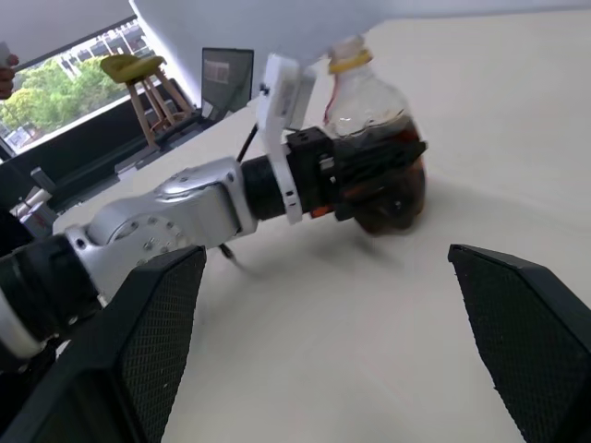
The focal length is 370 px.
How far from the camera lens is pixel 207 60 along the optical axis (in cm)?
101.7

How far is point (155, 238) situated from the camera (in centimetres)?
24.3

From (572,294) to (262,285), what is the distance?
269 mm

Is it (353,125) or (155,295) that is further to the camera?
(353,125)

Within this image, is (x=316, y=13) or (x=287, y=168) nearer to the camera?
(x=287, y=168)

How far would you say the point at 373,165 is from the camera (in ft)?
0.855

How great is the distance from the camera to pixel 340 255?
0.315m

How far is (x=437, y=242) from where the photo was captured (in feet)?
0.945

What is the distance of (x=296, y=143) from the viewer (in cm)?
26.3

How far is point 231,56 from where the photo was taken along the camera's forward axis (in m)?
0.923

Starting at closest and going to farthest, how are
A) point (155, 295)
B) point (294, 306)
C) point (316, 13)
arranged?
point (155, 295)
point (294, 306)
point (316, 13)

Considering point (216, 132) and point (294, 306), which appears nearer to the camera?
point (294, 306)

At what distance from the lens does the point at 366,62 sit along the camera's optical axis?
25.8 centimetres

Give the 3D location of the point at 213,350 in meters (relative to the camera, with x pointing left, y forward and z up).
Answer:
(0.061, 0.289, -0.103)

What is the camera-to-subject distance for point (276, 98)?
0.769ft

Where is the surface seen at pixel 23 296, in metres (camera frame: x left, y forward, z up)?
(0.161, 0.216, -0.045)

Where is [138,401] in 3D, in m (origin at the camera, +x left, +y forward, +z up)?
(0.026, 0.062, -0.031)

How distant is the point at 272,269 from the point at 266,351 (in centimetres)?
8.2

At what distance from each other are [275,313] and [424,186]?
15.8 cm

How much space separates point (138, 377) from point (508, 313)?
7.5 cm

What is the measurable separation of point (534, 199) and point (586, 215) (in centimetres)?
3.6

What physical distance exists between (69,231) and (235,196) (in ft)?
0.365

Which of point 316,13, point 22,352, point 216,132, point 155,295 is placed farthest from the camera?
point 316,13
